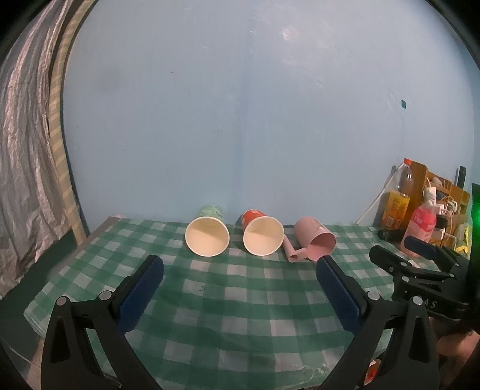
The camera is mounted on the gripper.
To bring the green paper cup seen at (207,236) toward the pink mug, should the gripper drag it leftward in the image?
no
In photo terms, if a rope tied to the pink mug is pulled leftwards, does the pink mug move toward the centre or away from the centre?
toward the centre
